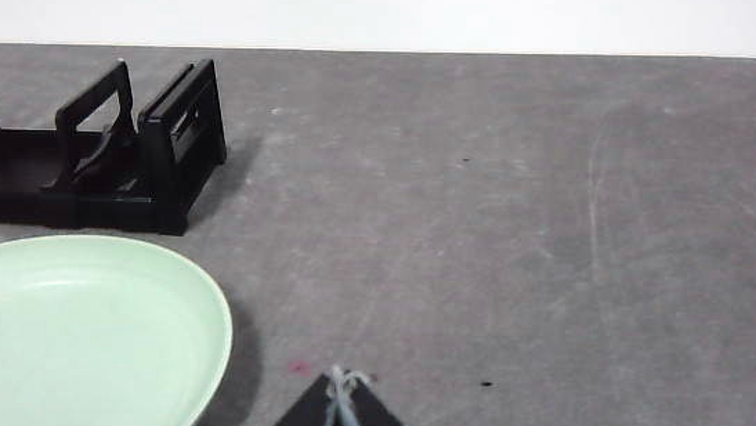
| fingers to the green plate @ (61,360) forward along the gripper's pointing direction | 156 mm |
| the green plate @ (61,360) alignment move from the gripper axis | Left 139 mm / down 82 mm |
